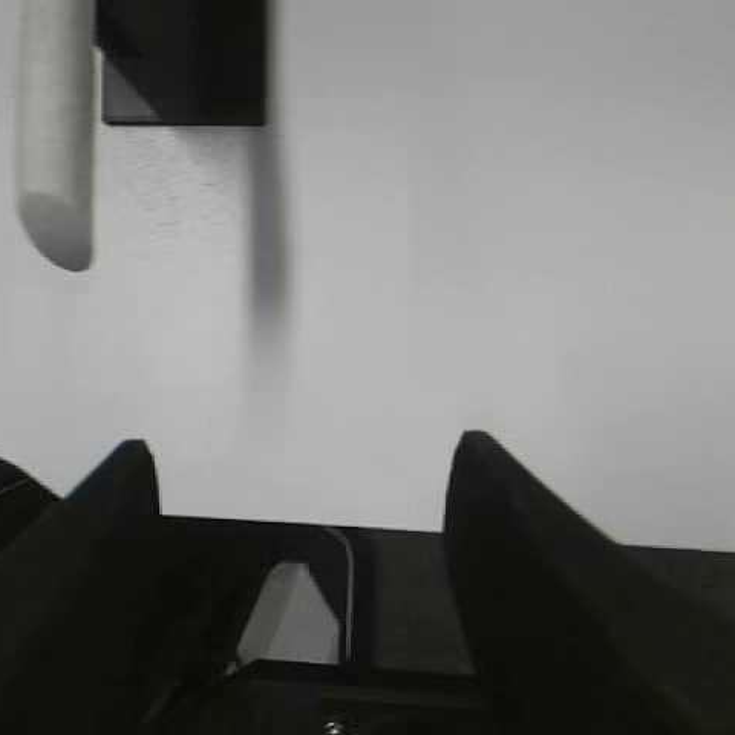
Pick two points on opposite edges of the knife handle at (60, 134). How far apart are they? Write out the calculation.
Physical size ≈ 2.0 cm
Edges: (19, 134), (92, 135)
Size in the image = √((92 - 19)² + (135 - 134)²) = 73 px
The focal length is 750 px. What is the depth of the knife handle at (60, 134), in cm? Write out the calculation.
Depth = focal length × physical size / size in the image = 750 × 2.0 / 73 = 20.5 cm
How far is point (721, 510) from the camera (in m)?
0.33
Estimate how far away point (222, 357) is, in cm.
35.1
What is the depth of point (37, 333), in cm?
36.1
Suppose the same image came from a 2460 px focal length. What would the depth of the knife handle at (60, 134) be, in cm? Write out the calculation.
Depth = focal length × physical size / size in the image = 2460 × 2.0 / 73 = 67.4 cm
